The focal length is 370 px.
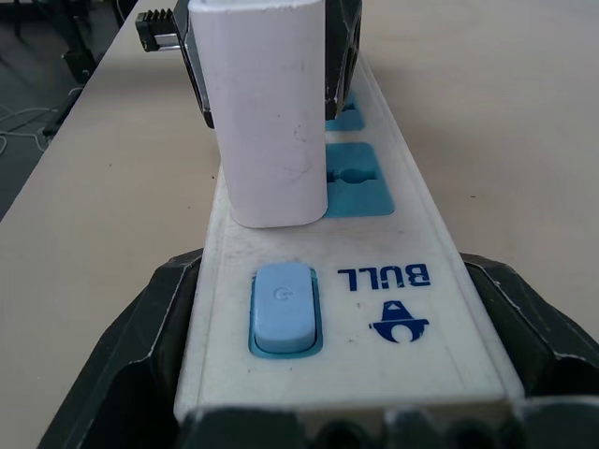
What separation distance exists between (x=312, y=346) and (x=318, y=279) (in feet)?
0.044

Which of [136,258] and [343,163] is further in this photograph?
[136,258]

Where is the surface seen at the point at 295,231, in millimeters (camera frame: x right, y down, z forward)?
(0, 1, 81)

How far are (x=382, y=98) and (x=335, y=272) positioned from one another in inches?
3.21

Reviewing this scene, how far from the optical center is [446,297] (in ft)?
0.223

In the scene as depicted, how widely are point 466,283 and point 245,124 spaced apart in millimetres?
51

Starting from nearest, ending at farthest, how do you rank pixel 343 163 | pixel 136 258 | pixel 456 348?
pixel 456 348 → pixel 343 163 → pixel 136 258

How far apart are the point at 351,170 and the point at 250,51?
0.139 feet

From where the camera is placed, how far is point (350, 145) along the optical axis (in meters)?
0.106

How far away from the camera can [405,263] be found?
0.074 m

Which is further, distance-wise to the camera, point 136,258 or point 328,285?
point 136,258

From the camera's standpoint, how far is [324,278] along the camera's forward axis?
7.2 cm

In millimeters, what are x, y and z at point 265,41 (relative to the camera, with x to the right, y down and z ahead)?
(-5, -31, 62)

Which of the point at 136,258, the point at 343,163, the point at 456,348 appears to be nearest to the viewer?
the point at 456,348

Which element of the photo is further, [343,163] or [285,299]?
[343,163]

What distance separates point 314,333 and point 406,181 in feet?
0.160

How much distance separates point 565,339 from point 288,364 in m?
0.046

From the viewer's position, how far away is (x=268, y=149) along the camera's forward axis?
0.072 m

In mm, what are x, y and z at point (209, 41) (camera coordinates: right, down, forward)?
(-15, -31, 63)

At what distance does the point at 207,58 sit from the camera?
0.065 meters

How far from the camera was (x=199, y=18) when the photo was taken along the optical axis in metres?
0.061

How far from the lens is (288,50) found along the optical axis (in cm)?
6.3

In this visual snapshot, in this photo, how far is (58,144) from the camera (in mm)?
188
